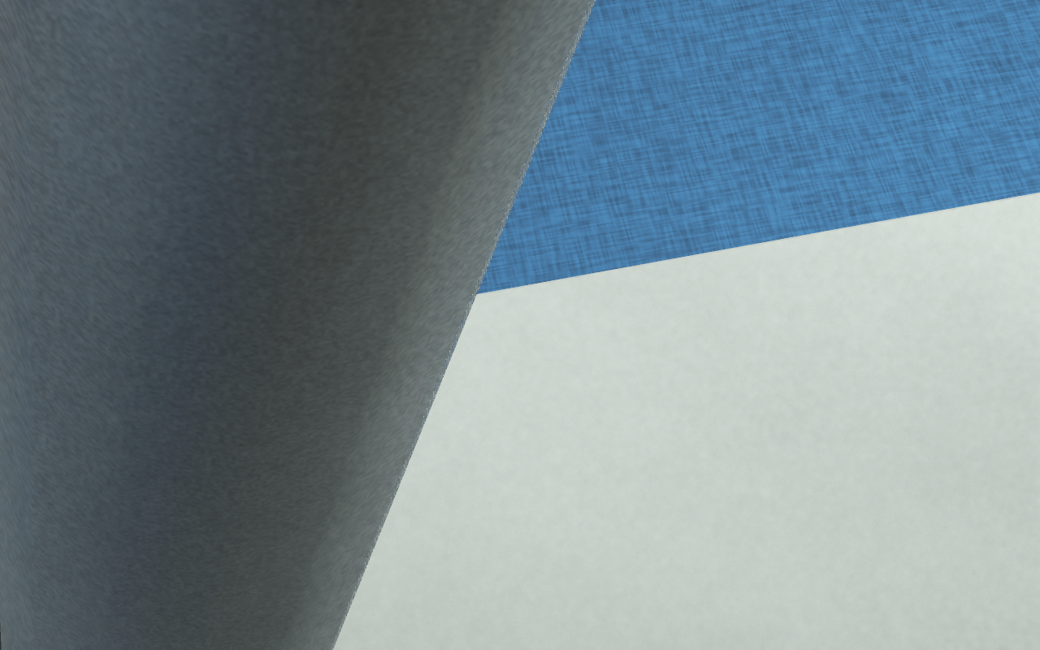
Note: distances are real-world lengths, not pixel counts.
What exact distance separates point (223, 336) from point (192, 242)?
1.8cm

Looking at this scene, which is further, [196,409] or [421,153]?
[196,409]

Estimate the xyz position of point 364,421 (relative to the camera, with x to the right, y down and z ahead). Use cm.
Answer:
(-2.1, 1.3, 22.0)

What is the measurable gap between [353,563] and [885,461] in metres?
0.36

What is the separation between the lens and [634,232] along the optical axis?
5.788 feet

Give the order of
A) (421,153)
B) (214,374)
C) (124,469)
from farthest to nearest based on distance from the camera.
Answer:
(124,469) > (214,374) > (421,153)

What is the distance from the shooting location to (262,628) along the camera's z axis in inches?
10.77

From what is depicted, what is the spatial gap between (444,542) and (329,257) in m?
0.41

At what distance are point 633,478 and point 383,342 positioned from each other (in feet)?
1.32

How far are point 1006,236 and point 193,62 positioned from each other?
544mm

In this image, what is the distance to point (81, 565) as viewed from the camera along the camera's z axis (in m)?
0.26

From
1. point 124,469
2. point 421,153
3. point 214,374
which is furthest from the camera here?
point 124,469

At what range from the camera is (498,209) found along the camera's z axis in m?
0.20

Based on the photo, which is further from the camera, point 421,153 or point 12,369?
point 12,369

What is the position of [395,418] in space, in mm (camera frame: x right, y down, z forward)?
(-18, 13, 230)

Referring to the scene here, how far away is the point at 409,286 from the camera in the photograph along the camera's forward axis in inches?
7.58

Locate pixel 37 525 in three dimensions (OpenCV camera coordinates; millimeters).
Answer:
(-75, 31, 255)

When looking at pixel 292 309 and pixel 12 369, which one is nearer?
pixel 292 309

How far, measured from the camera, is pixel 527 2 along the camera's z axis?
0.514ft

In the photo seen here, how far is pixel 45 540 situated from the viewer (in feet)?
0.84

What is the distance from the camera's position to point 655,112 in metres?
1.85

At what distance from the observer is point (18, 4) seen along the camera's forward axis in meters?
0.16

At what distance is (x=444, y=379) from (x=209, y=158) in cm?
45.4
